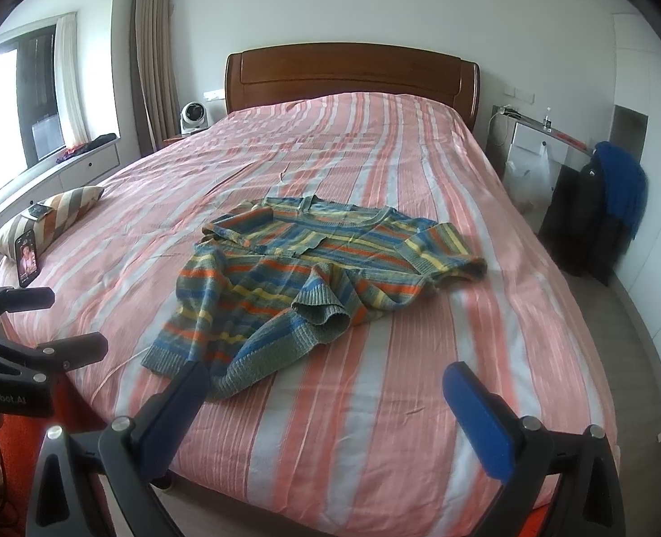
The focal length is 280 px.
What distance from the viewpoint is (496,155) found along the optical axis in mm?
1481

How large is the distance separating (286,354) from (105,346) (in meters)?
0.17

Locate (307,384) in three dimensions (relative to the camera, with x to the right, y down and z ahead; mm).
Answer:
(-22, 115, 255)

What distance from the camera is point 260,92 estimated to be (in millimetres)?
1711

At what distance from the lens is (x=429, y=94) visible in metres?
1.49

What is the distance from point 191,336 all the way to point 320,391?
16.2 centimetres

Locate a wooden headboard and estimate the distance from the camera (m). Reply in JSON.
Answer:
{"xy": [351, 73], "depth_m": 1.526}

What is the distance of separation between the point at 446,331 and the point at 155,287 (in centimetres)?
41.4

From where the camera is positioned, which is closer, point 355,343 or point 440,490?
point 440,490

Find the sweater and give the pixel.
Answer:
[301,281]

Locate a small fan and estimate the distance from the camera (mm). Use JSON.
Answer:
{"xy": [192, 116], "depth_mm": 1878}

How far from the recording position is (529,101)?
1.36 m

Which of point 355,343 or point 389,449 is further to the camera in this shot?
point 355,343

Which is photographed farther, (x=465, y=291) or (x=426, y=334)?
(x=465, y=291)

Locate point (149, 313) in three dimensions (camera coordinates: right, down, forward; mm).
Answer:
(-249, 58, 317)

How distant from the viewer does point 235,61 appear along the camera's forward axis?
1593mm

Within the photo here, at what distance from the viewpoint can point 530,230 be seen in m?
0.63

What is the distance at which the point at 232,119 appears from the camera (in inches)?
65.15

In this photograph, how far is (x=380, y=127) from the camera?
4.353 feet

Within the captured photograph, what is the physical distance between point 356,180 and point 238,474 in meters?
0.69
